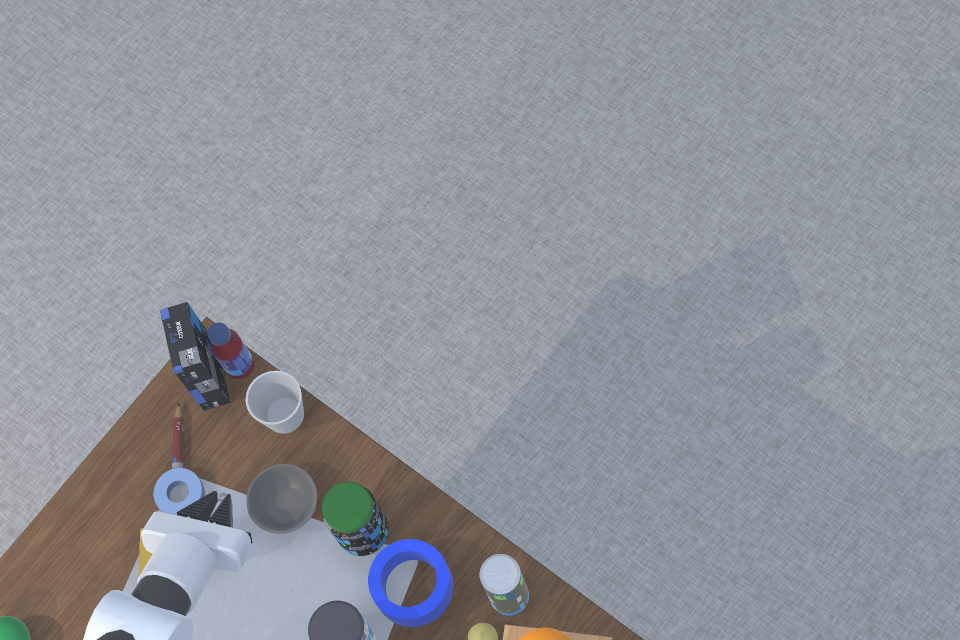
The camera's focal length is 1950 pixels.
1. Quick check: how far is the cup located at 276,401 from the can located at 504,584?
47 centimeters or so.
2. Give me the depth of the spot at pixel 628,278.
The camera is 347 centimeters from the spot at pixel 628,278.
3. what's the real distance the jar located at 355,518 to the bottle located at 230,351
Approximately 31 centimeters.
